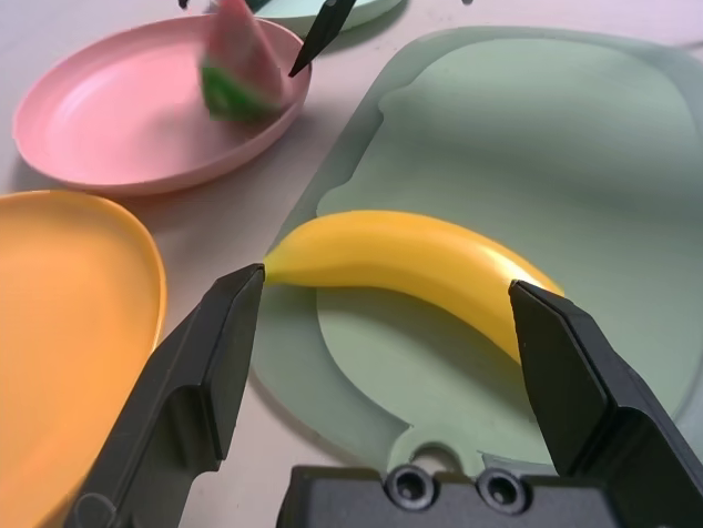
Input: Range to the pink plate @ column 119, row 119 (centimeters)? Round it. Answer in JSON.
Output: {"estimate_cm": 34}
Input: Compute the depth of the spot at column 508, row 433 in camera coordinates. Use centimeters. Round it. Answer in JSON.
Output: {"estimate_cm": 17}
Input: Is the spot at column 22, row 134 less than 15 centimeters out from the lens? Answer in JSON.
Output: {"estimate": false}
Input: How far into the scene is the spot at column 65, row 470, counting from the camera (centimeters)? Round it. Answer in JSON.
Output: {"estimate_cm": 18}
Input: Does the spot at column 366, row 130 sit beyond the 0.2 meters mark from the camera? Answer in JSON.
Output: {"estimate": true}
